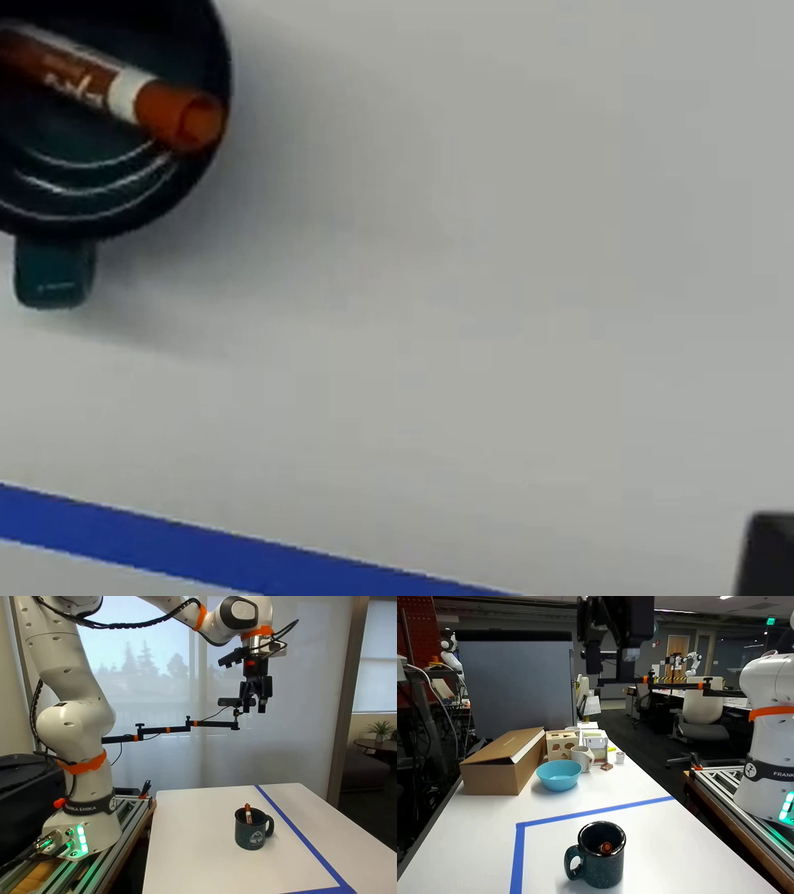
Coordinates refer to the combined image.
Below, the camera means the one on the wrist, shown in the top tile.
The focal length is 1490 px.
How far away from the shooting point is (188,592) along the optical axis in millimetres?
606

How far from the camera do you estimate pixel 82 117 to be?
1.672 feet

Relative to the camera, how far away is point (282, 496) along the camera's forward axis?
60.0 centimetres

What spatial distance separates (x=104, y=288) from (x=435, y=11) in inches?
6.18

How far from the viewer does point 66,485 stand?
58.8 cm

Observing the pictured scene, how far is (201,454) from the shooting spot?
1.939 ft

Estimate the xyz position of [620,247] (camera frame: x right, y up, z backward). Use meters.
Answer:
(0.079, 0.018, -0.589)

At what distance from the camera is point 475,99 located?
0.568m

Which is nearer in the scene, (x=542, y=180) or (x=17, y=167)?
(x=17, y=167)

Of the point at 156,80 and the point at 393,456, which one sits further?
the point at 393,456

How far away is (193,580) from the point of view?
0.605m

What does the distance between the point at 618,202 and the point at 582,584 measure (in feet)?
0.508

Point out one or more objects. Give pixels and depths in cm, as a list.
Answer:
- marker [76,82]: 47.1 cm

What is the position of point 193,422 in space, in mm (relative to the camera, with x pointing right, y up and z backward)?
(-79, -49, -587)

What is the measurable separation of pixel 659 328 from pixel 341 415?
121 mm

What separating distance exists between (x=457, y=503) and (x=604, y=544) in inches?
2.34

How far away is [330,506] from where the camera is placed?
0.603m
